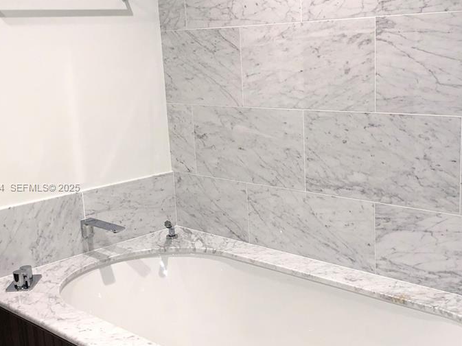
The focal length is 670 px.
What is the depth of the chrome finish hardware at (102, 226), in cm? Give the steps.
Opposite edges: (81, 232), (124, 227)
Real size ≈ 16.9 cm
Size in pixels = √((124 − 81)² + (232 − 227)²) = 43 px
Depth = focal length × real size / size in pixels = 670 × 16.9 / 43 = 263.3 cm
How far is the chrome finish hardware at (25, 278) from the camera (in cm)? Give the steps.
Opposite edges: (11, 277), (41, 277)
Real size ≈ 10.4 cm
Size in pixels = 41 − 11 = 30 px
Depth = focal length × real size / size in pixels = 670 × 10.4 / 30 = 232.3 cm
